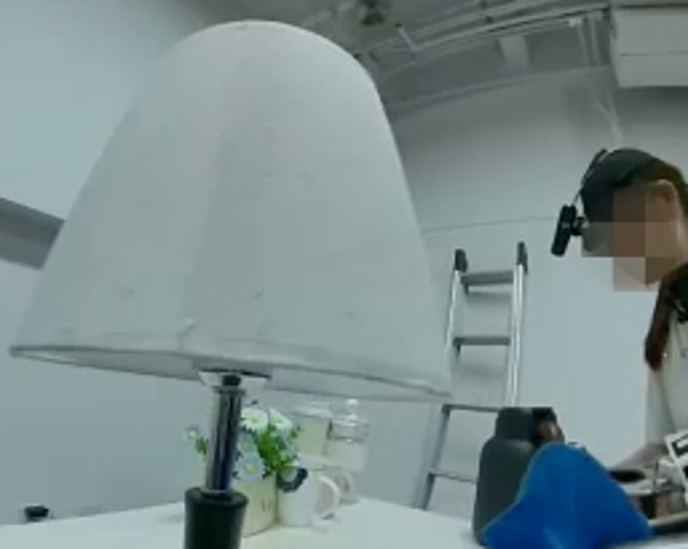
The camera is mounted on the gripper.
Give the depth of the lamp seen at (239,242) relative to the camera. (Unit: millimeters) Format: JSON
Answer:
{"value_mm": 121}
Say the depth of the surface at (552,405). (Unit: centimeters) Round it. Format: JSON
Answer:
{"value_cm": 204}
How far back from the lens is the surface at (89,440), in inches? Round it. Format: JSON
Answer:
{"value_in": 51}
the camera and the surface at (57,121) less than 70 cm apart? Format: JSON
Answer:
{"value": false}
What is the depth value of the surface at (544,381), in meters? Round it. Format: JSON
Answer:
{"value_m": 2.10}
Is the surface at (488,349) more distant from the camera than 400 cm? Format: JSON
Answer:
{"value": false}
